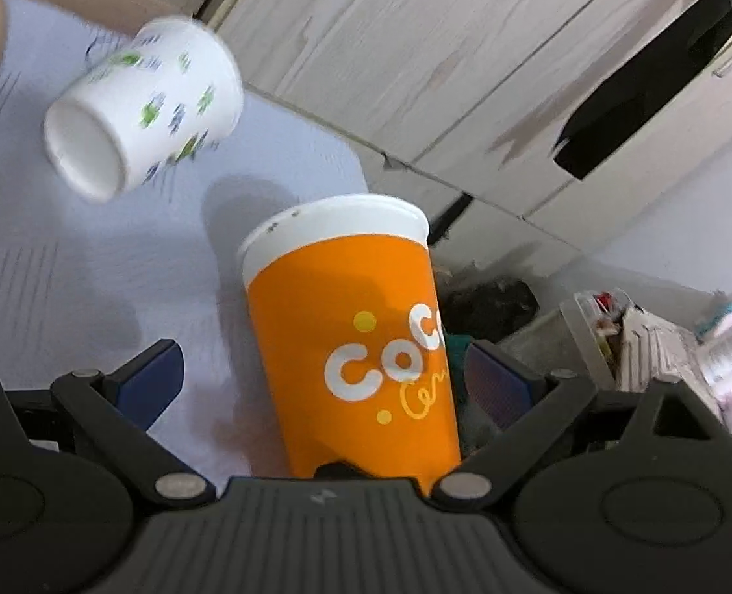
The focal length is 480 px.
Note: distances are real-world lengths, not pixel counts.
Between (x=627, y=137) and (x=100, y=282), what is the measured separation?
0.696 m

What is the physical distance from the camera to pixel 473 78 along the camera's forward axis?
2.063 feet

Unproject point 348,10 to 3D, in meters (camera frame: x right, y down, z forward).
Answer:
(-0.015, -0.333, 0.496)

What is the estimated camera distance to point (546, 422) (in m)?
0.082

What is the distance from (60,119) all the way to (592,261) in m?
1.350

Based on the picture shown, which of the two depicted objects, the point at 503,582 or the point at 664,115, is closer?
the point at 503,582

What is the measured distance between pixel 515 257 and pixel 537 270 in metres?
0.145

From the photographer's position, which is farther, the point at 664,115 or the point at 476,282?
the point at 476,282

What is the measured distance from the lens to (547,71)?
25.32 inches

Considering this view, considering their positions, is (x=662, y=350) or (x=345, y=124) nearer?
(x=662, y=350)

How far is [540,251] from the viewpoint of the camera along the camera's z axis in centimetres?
118.2

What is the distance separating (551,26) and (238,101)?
551 millimetres

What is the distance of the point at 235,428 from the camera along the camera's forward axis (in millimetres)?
196

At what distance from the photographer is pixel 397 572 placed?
5.0cm

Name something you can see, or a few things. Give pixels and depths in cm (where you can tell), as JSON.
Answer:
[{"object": "orange cup", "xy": [353, 339]}, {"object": "white patterned cup", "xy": [145, 105], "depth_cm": 17.1}]

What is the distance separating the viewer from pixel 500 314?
121.4cm

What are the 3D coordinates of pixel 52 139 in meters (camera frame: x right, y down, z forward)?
(-0.138, -0.067, 0.173)

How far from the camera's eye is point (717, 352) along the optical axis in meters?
0.624
